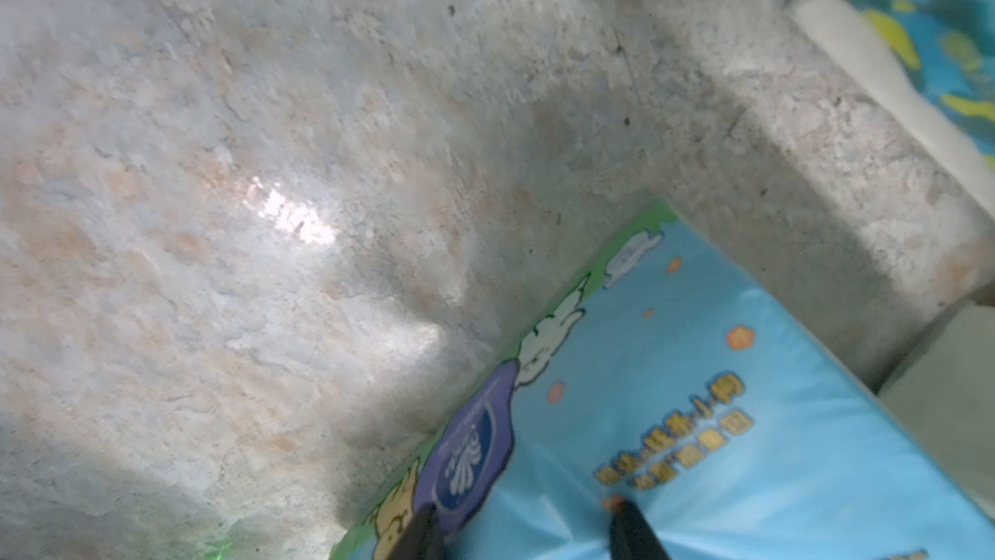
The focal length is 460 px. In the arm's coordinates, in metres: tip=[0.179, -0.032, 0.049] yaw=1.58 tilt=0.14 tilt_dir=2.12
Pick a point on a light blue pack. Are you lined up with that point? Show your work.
Light blue pack: at (729, 443)
Where the gripper would land: (523, 519)
Gap right in the image ~ 0.036 m
Gap up in the image ~ 0.022 m
Image right, in the arm's axes = (cos(yaw), sin(yaw)) = (cos(1.58), sin(1.58)) = (-0.009, 1.000)
Image up, in the arm's axes = (-sin(yaw), cos(yaw)) = (-1.000, -0.009)
Move = gap right * image right + gap up * image up = 0.036 * (-0.009, 1.000) + 0.022 * (-1.000, -0.009) = (-0.022, 0.036) m
Goal = tip + move = (0.179, -0.032) + (-0.022, 0.036) = (0.157, 0.004) m
Distance to move = sqrt((-0.022)**2 + 0.036**2) = 0.042 m
Lined up (within 0.02 m)? 0.042 >= 0.02, so no
